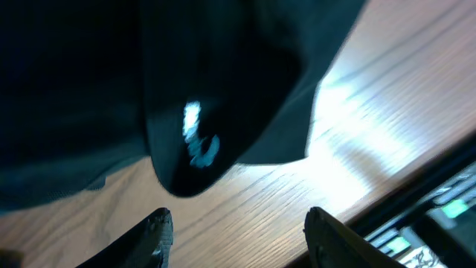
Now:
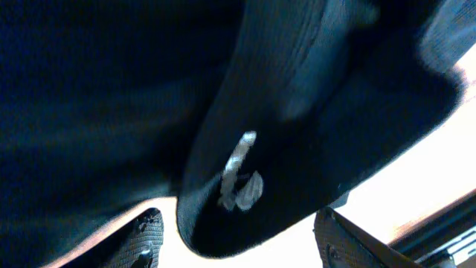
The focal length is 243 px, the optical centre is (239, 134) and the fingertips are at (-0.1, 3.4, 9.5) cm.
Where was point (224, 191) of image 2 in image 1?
[192, 153]
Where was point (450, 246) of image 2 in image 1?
[436, 196]
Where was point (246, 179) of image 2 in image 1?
[208, 142]
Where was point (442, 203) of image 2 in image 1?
[423, 158]
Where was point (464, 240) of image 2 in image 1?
[456, 188]
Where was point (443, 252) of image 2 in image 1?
[427, 204]
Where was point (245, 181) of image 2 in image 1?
[208, 143]
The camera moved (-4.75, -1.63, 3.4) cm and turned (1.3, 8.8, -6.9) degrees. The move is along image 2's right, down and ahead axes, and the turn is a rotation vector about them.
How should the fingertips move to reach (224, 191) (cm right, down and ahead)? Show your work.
In image 1: (192, 153)
Lens distortion: small
Without the rotation = (192, 153) rotated by (-1.3, -8.8, 6.9) degrees = (149, 151)
Shift in x = 149 − 224 = -75 px
Pixels from centre = 149 − 239 = -90 px
Depth = (focal length × move right − pixels from centre × move ahead) / shift = (243 × (-4.75) − (-90) × 3.4) / (-75) = (-1154.25 − (-306)) / (-75) = -848.25 / (-75) = 11.3 cm
Right of the camera = (x − centre x) × depth / focal length = (224 − 239) × 11.3 / 243 = -0.7 cm
Down from the camera = (y − centre y) × depth / focal length = (191 − 134) × 11.3 / 243 = 2.7 cm
From the fingertips = (right, down, depth) − fingertips = (-0.7, 2.7, 11.3) − (-0.1, 3.4, 9.5) = (-0.6, -0.7, 1.8) cm
Would closing now pinch that exact spot? no
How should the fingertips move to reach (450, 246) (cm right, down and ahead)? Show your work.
In image 1: (436, 196)
Lens distortion: small
Without the rotation = (436, 196) rotated by (-1.3, -8.8, 6.9) degrees = (374, 214)
Shift in x = 374 − 450 = -76 px
Pixels from centre = 374 − 239 = 135 px
Depth = (focal length × move right − pixels from centre × move ahead) / shift = (243 × (-4.75) − 135 × 3.4) / (-76) = (-1154.25 − 459) / (-76) = -1613.25 / (-76) = 21.2 cm
Right of the camera ≈ 18.7 cm
Down from the camera ≈ 9.9 cm
From the fingertips = (right, down, depth) − fingertips = (18.7, 9.9, 21.2) − (-0.1, 3.4, 9.5) = (18.8, 6.5, 11.7) cm
Would closing now pinch that exact spot? no
